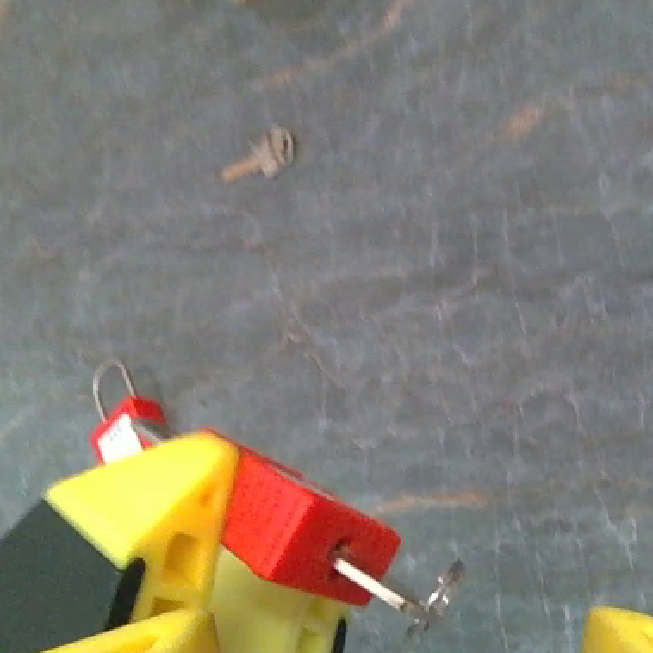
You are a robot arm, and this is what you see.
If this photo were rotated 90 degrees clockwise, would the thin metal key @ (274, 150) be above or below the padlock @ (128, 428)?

below

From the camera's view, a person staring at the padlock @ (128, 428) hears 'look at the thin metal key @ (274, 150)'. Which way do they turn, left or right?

right

